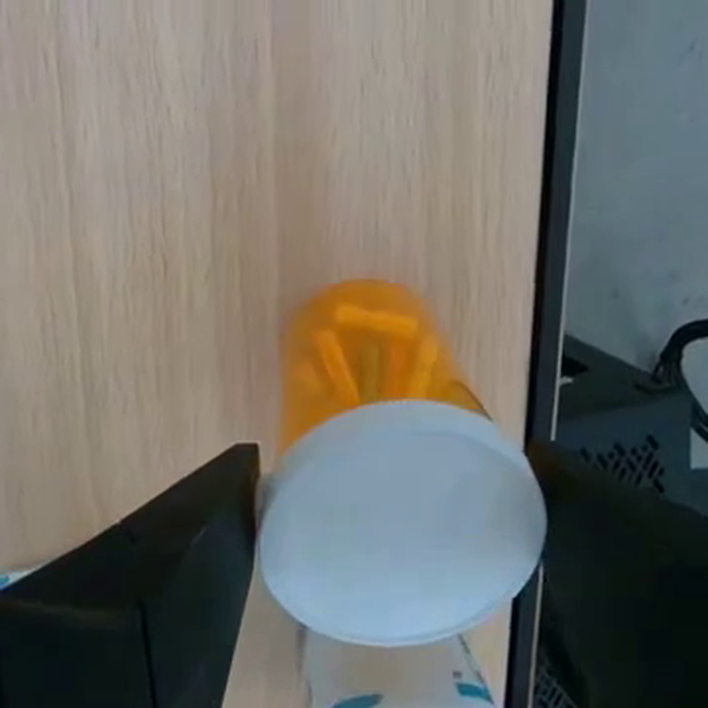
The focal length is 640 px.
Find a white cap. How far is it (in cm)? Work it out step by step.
Location: (402, 520)
Edges: (262, 524), (545, 524)
Size in pixels = 545 - 262 = 283 px
Actual size ≈ 4.3 cm
Depth = focal length * actual size / size in pixels = 640 * 4.3 / 283 = 9.7 cm
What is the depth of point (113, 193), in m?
0.143
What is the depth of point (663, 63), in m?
1.026
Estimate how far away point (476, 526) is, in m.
0.097
